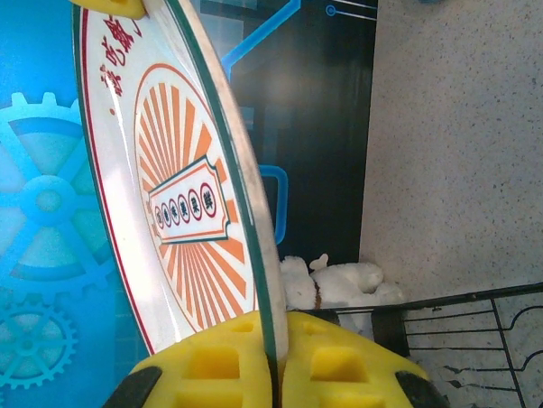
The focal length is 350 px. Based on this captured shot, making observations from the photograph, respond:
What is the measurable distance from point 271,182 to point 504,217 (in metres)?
0.323

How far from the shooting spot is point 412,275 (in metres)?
0.493

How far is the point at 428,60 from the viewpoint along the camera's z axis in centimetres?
47.3

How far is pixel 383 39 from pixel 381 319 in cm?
43.8

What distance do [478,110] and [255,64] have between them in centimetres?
31.8

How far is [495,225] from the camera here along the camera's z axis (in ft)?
1.225

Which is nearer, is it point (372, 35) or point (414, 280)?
point (414, 280)

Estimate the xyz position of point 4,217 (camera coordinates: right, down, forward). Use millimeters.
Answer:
(-357, 17, 464)

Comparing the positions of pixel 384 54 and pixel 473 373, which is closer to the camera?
pixel 473 373

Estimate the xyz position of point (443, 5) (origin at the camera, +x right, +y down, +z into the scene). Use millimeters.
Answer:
(224, -258, 450)

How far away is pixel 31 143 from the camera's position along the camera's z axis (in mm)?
464

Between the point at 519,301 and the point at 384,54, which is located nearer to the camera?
the point at 519,301

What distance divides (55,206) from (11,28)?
233 mm

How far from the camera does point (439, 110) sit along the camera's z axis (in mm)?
453

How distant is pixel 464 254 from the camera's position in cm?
41.1

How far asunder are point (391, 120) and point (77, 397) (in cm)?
63.1

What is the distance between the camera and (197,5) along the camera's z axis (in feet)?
1.660

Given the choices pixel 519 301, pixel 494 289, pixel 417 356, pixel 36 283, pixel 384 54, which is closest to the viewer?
pixel 519 301

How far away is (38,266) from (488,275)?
0.569 meters

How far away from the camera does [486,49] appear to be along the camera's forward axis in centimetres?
38.7

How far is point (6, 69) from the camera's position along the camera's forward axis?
1.468 feet

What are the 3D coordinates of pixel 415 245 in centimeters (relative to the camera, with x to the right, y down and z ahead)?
(20.2, 5.9, 49.1)

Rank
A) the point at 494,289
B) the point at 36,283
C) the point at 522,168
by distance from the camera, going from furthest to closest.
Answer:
1. the point at 36,283
2. the point at 494,289
3. the point at 522,168
